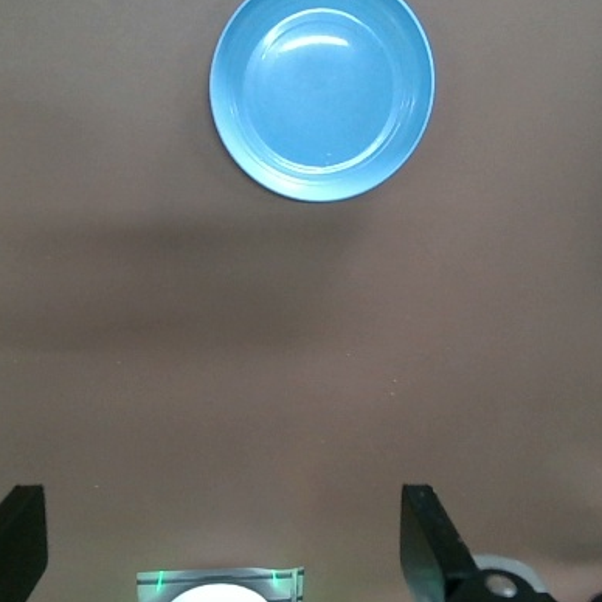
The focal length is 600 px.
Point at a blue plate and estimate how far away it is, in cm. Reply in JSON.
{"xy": [323, 69], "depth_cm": 54.1}
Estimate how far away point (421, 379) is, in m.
0.648
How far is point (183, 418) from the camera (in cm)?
64.0
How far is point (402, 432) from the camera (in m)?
0.665
